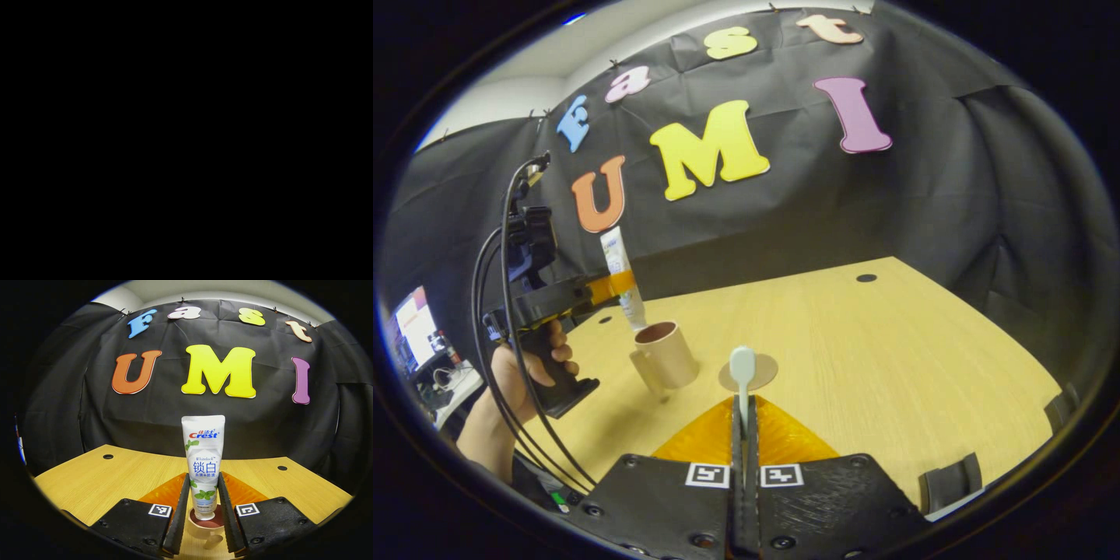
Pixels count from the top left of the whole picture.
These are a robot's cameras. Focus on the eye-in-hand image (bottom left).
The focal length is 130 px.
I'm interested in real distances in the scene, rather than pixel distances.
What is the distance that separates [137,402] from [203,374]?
349mm

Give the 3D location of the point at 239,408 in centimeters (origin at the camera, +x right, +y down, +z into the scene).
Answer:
(24.0, -6.1, 52.7)

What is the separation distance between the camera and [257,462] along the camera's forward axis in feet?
1.575

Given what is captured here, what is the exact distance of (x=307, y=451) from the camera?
41.9 cm

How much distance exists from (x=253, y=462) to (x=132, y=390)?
2.369 ft

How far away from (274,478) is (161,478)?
1.343ft

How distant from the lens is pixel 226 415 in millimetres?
537

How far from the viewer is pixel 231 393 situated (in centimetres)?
52.4

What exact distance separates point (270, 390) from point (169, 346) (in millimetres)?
571

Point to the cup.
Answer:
(206, 525)

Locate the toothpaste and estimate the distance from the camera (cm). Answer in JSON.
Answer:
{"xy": [204, 462], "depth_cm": 10.0}

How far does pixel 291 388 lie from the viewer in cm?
45.3

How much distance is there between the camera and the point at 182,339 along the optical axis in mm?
527

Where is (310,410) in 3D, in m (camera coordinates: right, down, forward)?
(0.662, -0.065, 0.415)

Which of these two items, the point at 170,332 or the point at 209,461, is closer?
the point at 209,461

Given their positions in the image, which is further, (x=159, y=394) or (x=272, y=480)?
(x=159, y=394)

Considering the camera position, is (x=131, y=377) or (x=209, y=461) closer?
(x=209, y=461)

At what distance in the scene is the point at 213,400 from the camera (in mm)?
539

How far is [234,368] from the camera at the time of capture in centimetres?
50.7

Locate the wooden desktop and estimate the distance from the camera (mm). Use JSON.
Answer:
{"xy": [113, 474], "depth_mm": 338}
